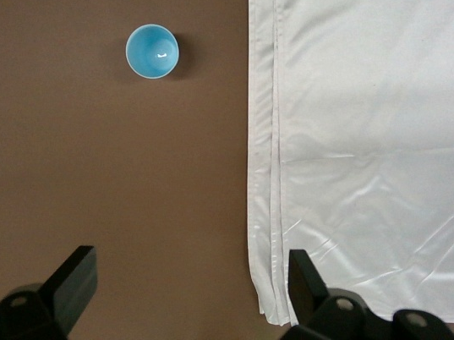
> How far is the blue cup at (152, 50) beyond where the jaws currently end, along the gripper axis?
~391 mm
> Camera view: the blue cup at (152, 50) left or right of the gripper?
Left
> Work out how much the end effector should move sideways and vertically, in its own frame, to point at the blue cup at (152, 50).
91 mm left, 177 mm up
